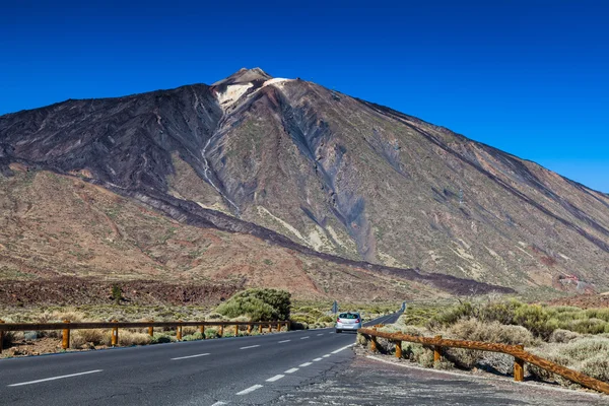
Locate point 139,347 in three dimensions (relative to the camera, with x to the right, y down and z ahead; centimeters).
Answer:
(-511, 448, 2083)

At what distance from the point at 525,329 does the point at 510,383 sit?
7.82 m

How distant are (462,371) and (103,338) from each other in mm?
12486

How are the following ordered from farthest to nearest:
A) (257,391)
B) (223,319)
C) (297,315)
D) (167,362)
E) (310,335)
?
(297,315), (223,319), (310,335), (167,362), (257,391)

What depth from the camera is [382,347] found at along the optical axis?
21516 millimetres

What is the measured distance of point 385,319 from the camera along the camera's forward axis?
5606 cm

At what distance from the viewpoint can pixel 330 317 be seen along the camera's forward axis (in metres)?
58.9

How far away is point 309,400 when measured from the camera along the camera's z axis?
9781 millimetres

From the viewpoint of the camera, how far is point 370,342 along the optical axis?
22.3m

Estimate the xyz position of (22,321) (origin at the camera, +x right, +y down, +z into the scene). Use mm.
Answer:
(-11901, 4996, 28391)

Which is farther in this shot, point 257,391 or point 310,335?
point 310,335

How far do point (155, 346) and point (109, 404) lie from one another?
41.8 ft

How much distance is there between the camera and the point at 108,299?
6906 cm

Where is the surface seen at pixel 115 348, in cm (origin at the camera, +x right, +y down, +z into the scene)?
(-571, 439, 2027)

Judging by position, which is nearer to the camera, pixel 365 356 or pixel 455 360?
pixel 455 360

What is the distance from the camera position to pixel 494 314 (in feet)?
73.2

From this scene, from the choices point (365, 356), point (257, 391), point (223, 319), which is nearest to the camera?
point (257, 391)

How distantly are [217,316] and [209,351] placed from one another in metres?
23.7

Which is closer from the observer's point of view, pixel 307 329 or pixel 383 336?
pixel 383 336

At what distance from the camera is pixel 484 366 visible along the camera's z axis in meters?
16.2

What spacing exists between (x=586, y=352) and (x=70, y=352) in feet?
42.2

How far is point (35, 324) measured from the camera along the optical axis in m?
18.3

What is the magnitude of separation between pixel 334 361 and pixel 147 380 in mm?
6736
